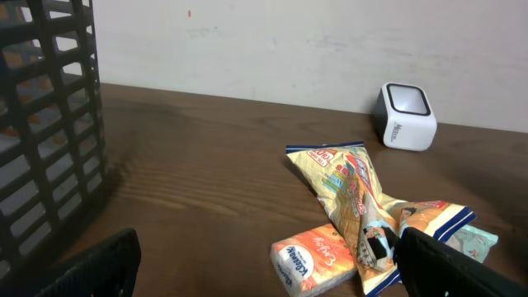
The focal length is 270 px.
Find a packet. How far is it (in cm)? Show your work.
Position in the image: (312, 260)
Edge pixels: (279, 275), (347, 248)
Size in pixels = √((347 − 279)² + (275 − 248)²) = 73 px
Real size ≈ 7.0 cm
Depth = focal length × real size ÷ size in pixels = 270 × 7.0 ÷ 73 = 25.9 cm
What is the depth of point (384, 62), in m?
0.546
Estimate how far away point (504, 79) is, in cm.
54.5
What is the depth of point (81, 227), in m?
0.275
